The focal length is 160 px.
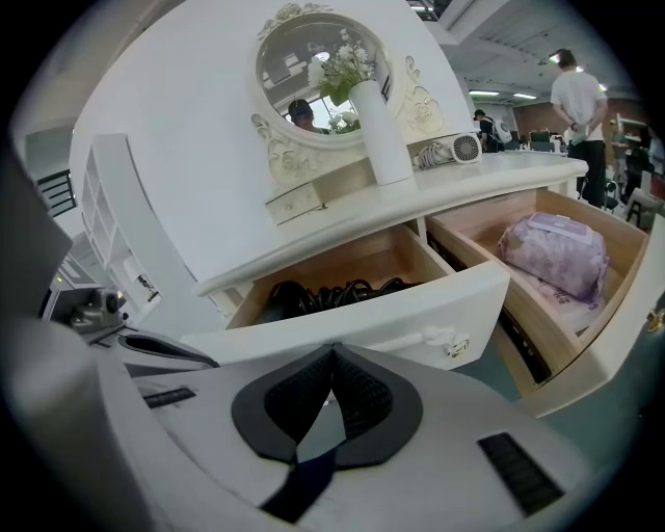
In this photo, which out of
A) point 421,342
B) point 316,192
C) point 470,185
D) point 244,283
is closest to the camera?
point 421,342

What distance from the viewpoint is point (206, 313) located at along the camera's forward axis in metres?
0.897

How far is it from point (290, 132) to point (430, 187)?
50.8 cm

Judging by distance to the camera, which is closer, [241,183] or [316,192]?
[316,192]

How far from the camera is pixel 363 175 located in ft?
1.606

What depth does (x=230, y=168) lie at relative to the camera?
50.5cm

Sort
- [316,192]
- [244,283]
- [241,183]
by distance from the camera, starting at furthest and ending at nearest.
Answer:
[241,183]
[316,192]
[244,283]

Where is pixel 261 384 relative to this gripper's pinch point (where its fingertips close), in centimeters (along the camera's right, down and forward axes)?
(-2.7, 0.3, -4.8)

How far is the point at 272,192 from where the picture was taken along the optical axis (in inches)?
21.73

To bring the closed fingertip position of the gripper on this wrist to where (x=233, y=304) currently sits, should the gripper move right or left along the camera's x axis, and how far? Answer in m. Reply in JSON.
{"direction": "left", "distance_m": 0.224}

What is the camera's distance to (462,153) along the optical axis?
0.798 ft

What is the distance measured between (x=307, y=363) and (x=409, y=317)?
76 mm

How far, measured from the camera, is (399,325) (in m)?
0.105

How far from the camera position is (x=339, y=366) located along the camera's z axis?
96 mm

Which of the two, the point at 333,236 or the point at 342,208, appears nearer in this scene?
the point at 333,236

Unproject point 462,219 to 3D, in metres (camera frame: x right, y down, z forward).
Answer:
(0.228, -0.079, 0.224)

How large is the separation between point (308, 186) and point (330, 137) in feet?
0.656

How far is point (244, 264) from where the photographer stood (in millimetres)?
224

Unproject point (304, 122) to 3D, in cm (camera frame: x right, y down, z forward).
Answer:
(-10.1, -50.7, 43.7)

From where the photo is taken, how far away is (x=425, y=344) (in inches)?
4.22

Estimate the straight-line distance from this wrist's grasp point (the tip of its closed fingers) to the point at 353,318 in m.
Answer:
0.026

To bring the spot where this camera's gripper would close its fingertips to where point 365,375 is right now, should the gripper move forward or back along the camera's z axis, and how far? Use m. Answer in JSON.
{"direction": "back", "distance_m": 0.034}

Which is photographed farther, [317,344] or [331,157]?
[331,157]

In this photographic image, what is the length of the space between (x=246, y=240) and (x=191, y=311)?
0.704 m

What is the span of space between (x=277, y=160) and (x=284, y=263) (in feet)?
1.564

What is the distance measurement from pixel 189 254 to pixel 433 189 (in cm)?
113.9

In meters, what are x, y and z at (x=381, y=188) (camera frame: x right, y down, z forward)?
(0.104, -0.163, 0.308)
